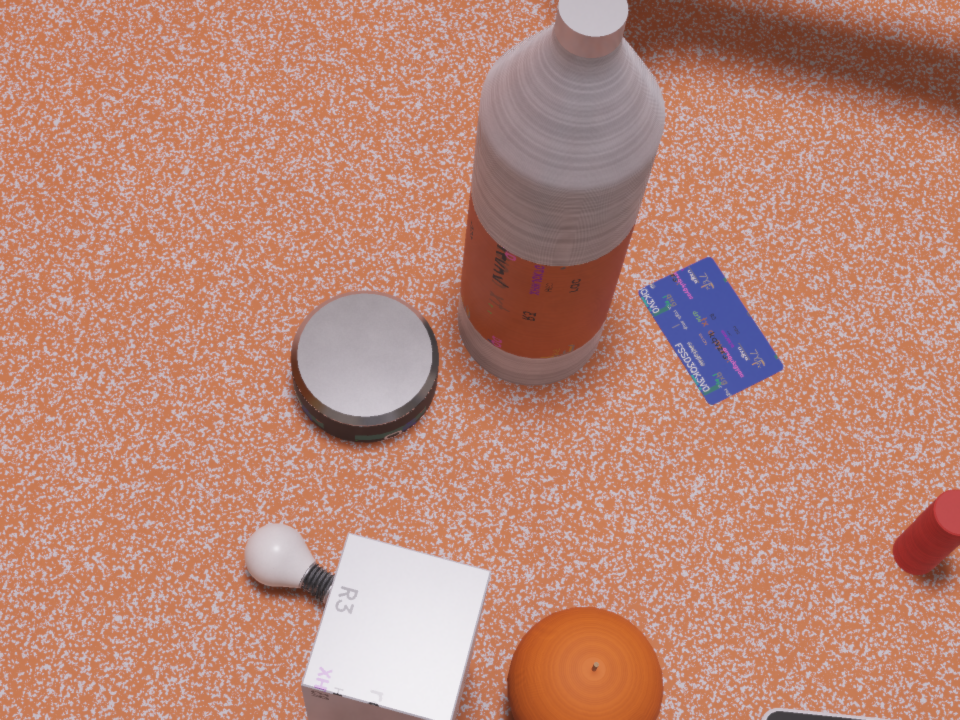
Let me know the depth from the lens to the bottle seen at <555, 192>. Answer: 737 millimetres
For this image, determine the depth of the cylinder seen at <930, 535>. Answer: 859 millimetres
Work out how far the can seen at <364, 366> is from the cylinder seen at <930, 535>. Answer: 325 millimetres
